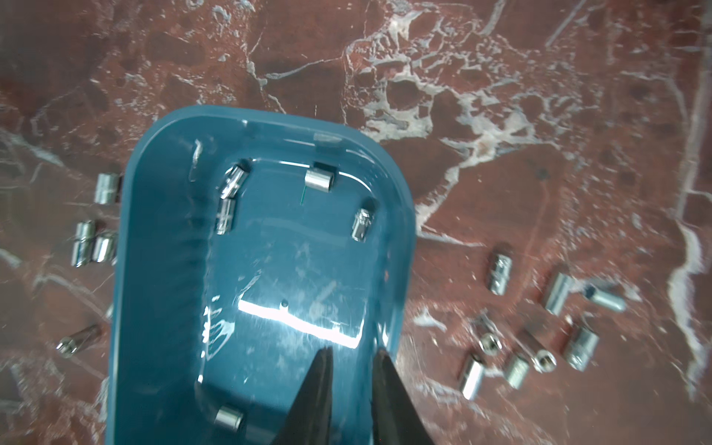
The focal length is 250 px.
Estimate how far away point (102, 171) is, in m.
0.218
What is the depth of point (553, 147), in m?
0.173
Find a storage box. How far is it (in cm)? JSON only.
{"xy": [162, 269], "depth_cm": 16.9}
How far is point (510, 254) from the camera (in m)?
0.182
